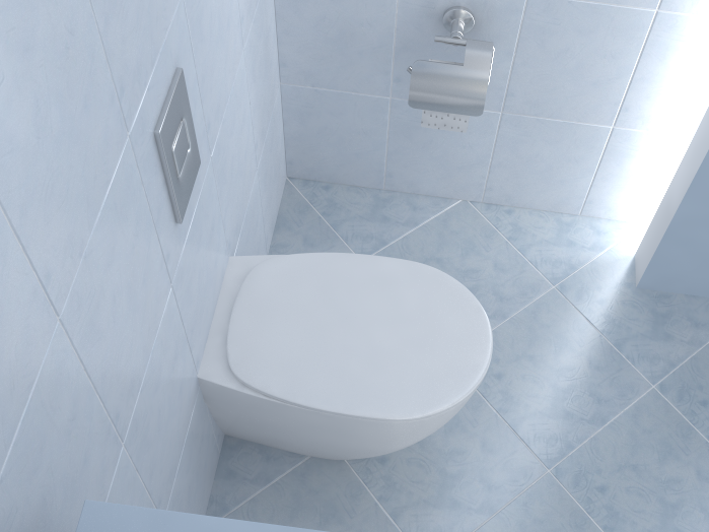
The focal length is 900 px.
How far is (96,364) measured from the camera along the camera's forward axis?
107cm

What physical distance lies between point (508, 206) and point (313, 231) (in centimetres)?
50

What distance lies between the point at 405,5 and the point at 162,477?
102 cm

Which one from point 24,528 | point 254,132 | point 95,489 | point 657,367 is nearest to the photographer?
point 24,528

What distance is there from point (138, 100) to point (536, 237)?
4.43 ft

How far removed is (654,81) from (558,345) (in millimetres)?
629

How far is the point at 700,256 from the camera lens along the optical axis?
2.02 meters

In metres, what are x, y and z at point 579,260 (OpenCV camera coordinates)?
(0.56, -0.01, 2.20)

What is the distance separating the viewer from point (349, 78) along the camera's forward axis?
6.57 ft

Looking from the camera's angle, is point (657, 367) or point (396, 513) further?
point (657, 367)

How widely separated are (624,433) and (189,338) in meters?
1.01

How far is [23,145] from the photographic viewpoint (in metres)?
0.81

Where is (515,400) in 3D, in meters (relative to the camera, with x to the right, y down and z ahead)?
(0.36, 0.30, 1.99)

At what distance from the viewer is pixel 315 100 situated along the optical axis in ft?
6.81

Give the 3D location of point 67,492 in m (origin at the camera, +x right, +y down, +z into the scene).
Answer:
(-0.32, 0.25, 1.03)

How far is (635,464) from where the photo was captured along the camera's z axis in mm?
1911

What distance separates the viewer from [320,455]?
1.86m

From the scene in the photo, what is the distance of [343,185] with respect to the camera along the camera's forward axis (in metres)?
2.32

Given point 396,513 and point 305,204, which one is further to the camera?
point 305,204

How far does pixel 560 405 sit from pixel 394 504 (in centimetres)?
44

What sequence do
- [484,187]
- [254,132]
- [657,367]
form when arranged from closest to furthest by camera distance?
[254,132]
[657,367]
[484,187]

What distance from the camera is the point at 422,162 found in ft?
7.22
